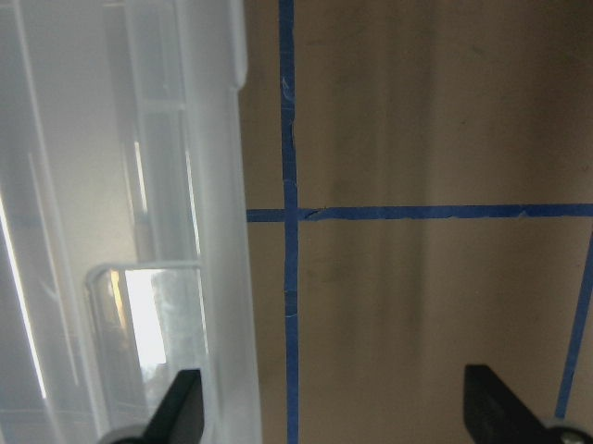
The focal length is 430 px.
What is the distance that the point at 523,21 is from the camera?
0.934 feet

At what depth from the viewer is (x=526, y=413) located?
11.3 cm

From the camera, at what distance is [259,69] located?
28.9 centimetres

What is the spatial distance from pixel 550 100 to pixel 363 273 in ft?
0.593

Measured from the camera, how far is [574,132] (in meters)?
0.307

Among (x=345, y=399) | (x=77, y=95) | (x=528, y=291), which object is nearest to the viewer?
(x=77, y=95)

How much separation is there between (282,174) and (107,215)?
12.6cm

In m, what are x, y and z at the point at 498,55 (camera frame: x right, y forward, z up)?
(0.135, 0.291, 0.113)

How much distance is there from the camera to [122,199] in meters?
0.299

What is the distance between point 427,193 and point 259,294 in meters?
0.149

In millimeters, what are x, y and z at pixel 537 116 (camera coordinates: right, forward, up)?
(169, 303, 75)

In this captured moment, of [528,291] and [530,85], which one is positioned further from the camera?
[528,291]

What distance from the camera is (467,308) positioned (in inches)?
13.64

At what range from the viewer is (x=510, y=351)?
35.9 cm

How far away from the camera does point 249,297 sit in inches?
13.28

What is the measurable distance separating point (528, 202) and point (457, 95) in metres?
0.098

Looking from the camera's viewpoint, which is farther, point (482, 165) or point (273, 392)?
point (273, 392)

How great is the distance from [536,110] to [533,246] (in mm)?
103

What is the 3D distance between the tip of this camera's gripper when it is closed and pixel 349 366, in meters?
0.211

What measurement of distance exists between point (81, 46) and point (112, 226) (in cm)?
11.9

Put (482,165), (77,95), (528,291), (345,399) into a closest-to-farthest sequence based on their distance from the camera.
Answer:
(77,95) → (482,165) → (528,291) → (345,399)

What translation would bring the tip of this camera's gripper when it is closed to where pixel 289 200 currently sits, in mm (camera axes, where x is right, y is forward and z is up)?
(-18, 156, 74)

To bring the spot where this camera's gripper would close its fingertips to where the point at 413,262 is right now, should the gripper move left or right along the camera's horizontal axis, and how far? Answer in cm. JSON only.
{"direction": "right", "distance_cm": 7.7}

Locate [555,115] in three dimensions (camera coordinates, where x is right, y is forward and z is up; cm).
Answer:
(18.1, 30.3, 7.6)

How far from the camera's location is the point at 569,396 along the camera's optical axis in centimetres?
37.5

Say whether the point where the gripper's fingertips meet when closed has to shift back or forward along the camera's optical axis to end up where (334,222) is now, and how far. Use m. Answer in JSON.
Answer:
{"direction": "forward", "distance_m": 0.162}

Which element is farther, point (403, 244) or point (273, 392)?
point (273, 392)
